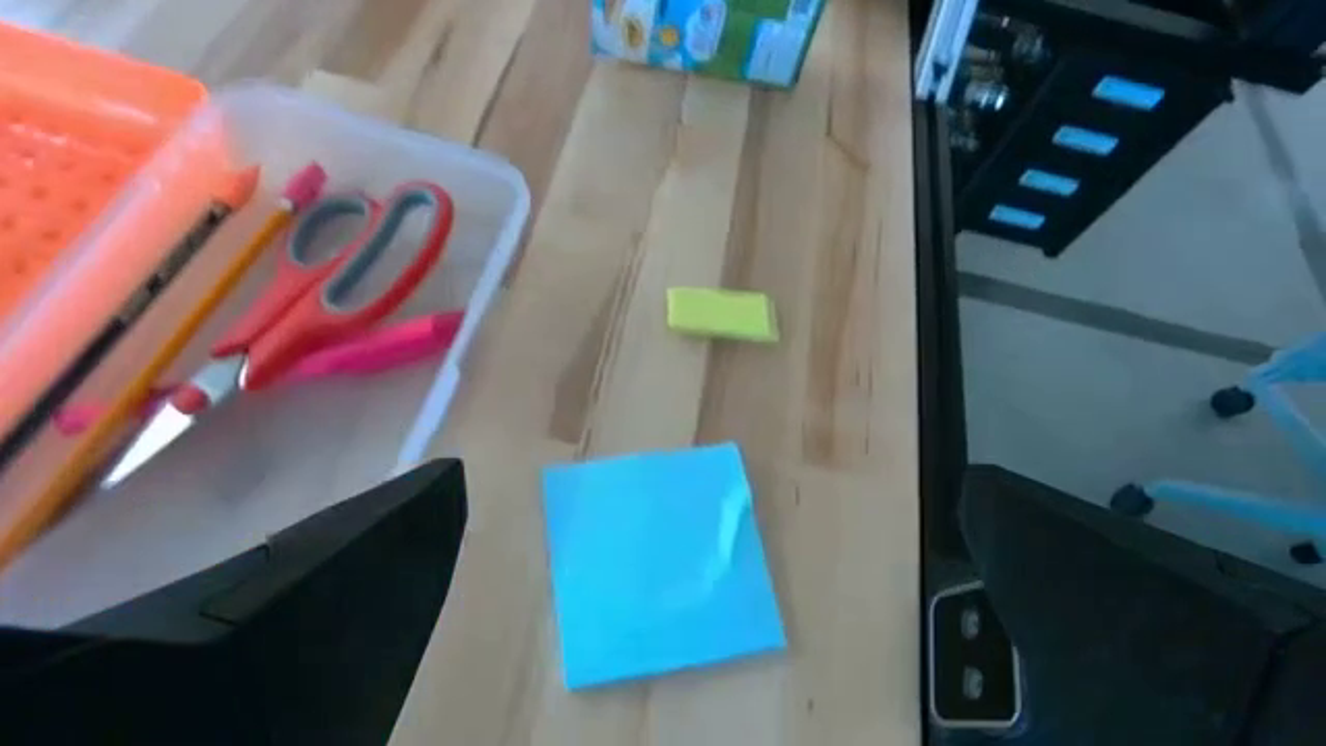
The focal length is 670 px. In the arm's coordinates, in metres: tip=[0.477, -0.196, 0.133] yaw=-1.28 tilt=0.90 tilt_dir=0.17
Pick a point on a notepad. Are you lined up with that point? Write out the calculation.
Notepad: at (661, 564)
Where the gripper would land, going straight down: (635, 646)
Gap right in the image ≈ 0.008 m
Gap up in the image ≈ 0.027 m
Image right, in the arm's axes = (cos(yaw), sin(yaw)) = (cos(-1.28), sin(-1.28)) = (0.287, -0.958)
Image up, in the arm's axes = (-sin(yaw), cos(yaw)) = (0.958, 0.287)
Move = gap right × image right + gap up × image up = 0.008 × (0.287, -0.958) + 0.027 × (0.958, 0.287) = (0.028, 0.000) m
Goal = tip + move = (0.477, -0.196) + (0.028, 0.000) = (0.505, -0.196) m
Length of the move = √(0.028² + 0.000²) = 0.028 m
Lined up (within 0.02 m)? 0.028 ≥ 0.02, so no
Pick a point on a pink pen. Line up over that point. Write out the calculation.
Pink pen: at (365, 355)
Where the gripper would land, going straight down: (635, 646)
Gap right in the image ≈ -0.105 m
Gap up in the image ≈ 0.096 m
Image right, in the arm's axes = (cos(yaw), sin(yaw)) = (cos(-1.28), sin(-1.28)) = (0.287, -0.958)
Image up, in the arm's axes = (-sin(yaw), cos(yaw)) = (0.958, 0.287)
Move = gap right × image right + gap up × image up = -0.105 × (0.287, -0.958) + 0.096 × (0.958, 0.287) = (0.062, 0.128) m
Goal = tip + move = (0.477, -0.196) + (0.062, 0.128) = (0.539, -0.068) m
Length of the move = √(0.062² + 0.128²) = 0.142 m
Lined up already (within 0.02 m)? 0.142 ≥ 0.02, so no
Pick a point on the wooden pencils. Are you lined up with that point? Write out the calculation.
Wooden pencils: at (187, 311)
Where the gripper would land, going straight down: (635, 646)
Gap right in the image ≈ -0.175 m
Gap up in the image ≈ 0.112 m
Image right, in the arm's axes = (cos(yaw), sin(yaw)) = (cos(-1.28), sin(-1.28)) = (0.287, -0.958)
Image up, in the arm's axes = (-sin(yaw), cos(yaw)) = (0.958, 0.287)
Move = gap right × image right + gap up × image up = -0.175 × (0.287, -0.958) + 0.112 × (0.958, 0.287) = (0.057, 0.200) m
Goal = tip + move = (0.477, -0.196) + (0.057, 0.200) = (0.534, 0.004) m
Length of the move = √(0.057² + 0.200²) = 0.208 m
Lined up (within 0.02 m)? 0.208 ≥ 0.02, so no
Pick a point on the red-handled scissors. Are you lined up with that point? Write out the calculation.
Red-handled scissors: at (311, 262)
Where the gripper would land, going straight down: (635, 646)
Gap right in the image ≈ -0.135 m
Gap up in the image ≈ 0.138 m
Image right, in the arm's axes = (cos(yaw), sin(yaw)) = (cos(-1.28), sin(-1.28)) = (0.287, -0.958)
Image up, in the arm's axes = (-sin(yaw), cos(yaw)) = (0.958, 0.287)
Move = gap right × image right + gap up × image up = -0.135 × (0.287, -0.958) + 0.138 × (0.958, 0.287) = (0.093, 0.169) m
Goal = tip + move = (0.477, -0.196) + (0.093, 0.169) = (0.570, -0.027) m
Length of the move = √(0.093² + 0.169²) = 0.193 m
Lined up (within 0.02 m)? 0.193 ≥ 0.02, so no
